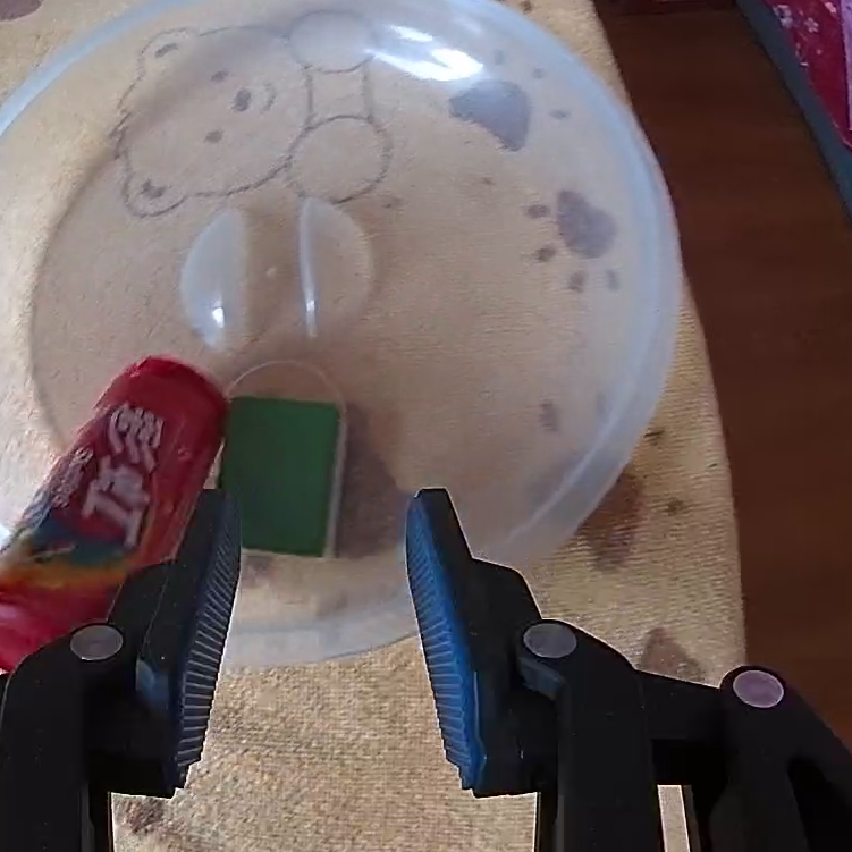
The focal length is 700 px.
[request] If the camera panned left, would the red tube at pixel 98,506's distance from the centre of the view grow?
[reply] no
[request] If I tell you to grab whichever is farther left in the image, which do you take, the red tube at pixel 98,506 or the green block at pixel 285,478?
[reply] the red tube
